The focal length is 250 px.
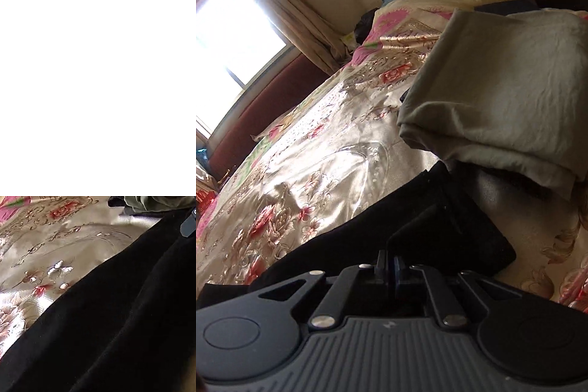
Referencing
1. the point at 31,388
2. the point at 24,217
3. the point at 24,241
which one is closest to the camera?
the point at 31,388

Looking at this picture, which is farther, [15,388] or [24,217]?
[24,217]

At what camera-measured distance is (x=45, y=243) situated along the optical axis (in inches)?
21.07

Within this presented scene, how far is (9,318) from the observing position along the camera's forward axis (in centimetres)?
32.9

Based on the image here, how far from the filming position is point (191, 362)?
0.529ft

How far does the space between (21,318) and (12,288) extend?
0.340 feet

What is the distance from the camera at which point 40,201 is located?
31.60 inches

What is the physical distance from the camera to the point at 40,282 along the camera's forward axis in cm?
37.1

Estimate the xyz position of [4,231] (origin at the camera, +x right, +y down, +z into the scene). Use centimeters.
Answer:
(-29.1, -21.4, 74.1)

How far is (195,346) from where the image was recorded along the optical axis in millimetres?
168

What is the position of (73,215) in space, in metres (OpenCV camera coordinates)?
(-0.055, -0.202, 0.604)

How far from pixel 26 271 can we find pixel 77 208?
11.32 inches

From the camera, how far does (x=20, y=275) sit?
16.70 inches

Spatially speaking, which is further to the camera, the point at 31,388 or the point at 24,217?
the point at 24,217

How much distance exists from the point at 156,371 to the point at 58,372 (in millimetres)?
75

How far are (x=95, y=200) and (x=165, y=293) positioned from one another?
50.5 centimetres

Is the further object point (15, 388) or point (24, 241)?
point (24, 241)

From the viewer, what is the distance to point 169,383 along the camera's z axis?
0.153 m

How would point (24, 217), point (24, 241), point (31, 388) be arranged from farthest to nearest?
point (24, 217) → point (24, 241) → point (31, 388)

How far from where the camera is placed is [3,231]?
29.35 inches

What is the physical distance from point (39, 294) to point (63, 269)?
5.7cm

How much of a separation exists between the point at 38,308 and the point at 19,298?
62 mm

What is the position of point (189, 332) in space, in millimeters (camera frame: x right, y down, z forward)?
(70, 26, 177)
